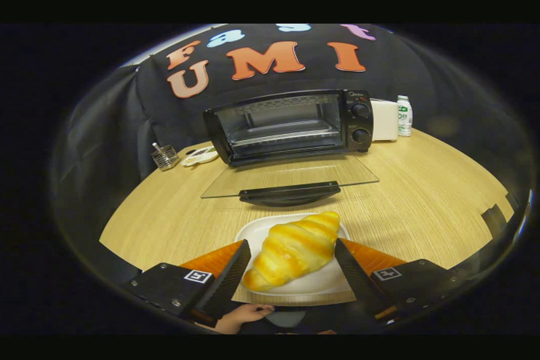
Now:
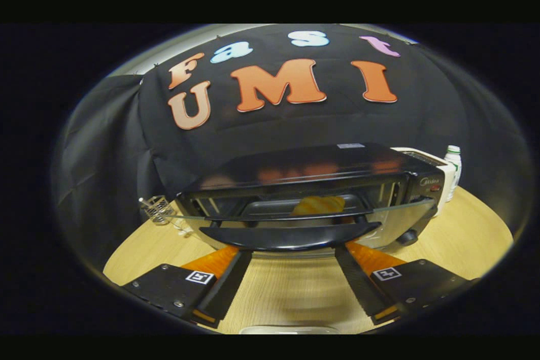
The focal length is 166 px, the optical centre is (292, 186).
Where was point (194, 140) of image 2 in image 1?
[191, 106]
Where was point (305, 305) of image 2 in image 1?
[293, 188]
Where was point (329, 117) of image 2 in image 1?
[307, 82]
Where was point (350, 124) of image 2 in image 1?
[325, 87]
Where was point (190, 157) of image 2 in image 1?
[187, 121]
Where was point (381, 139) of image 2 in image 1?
hidden
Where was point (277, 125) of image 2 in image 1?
[265, 89]
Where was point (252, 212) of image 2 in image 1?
[250, 140]
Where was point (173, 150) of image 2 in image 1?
[172, 117]
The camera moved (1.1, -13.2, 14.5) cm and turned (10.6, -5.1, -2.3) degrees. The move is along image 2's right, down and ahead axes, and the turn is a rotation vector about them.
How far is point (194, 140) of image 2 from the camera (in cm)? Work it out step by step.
Match in image 1: (191, 106)
Lens distortion: too large to triangulate
Depth ≈ 68.5 cm
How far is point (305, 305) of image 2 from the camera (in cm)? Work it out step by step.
Match in image 1: (293, 188)
Lens distortion: too large to triangulate
Depth ≈ 18.0 cm
